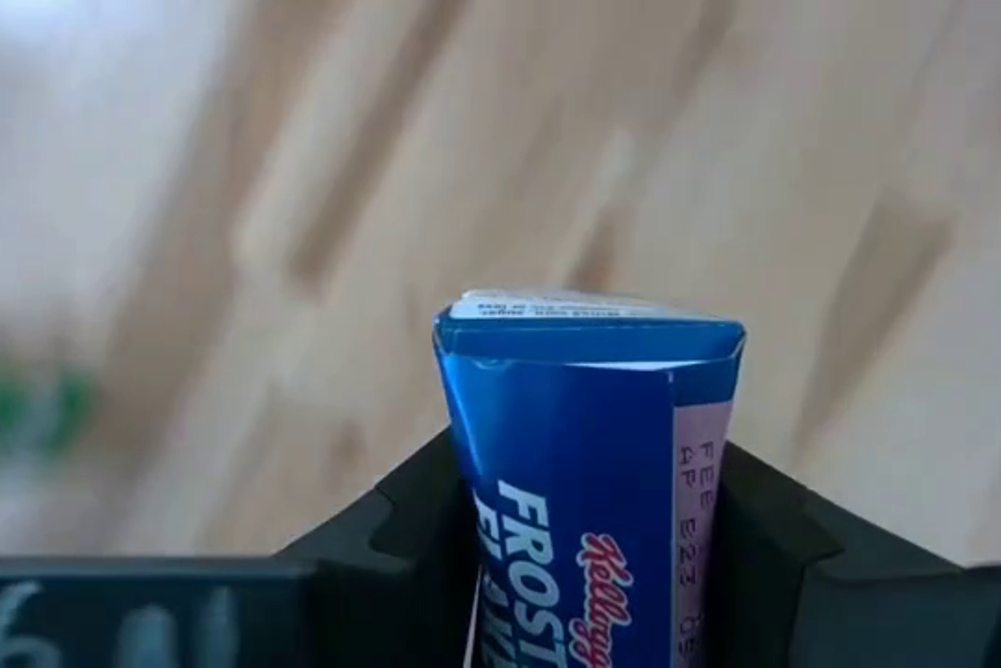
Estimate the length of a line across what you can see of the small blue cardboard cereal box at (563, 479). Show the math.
Actual size ≈ 2.9 cm
Endpoints: (466, 479), (718, 479)
Apparent size = 718 - 466 = 252 px
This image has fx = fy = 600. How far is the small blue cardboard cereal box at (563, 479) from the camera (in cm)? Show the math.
Depth = focal length · actual size / apparent size = 600 · 2.9 / 252 = 6.9 cm
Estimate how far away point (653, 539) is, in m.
0.07
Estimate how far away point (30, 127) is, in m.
0.25
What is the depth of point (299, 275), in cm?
23.8
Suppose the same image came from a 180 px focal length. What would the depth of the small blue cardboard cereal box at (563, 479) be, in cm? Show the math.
Depth = focal length · actual size / apparent size = 180 · 2.9 / 252 = 2.1 cm
